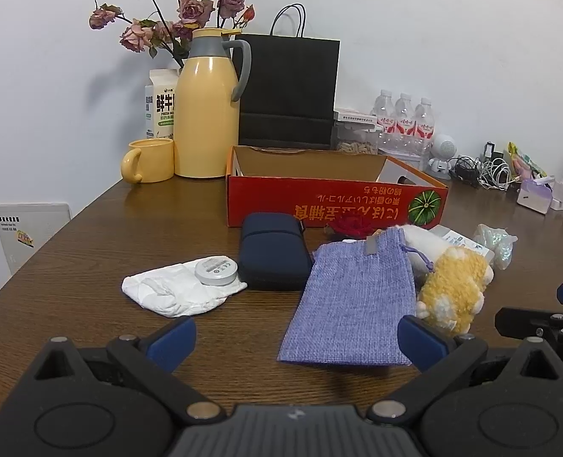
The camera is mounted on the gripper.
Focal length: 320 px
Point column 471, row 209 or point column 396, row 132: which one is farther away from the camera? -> point column 396, row 132
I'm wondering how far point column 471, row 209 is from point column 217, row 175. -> 0.541 m
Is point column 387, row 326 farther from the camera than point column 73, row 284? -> no
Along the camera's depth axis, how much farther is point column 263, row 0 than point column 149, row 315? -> 0.440 m
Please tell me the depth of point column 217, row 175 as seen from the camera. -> 0.626 m
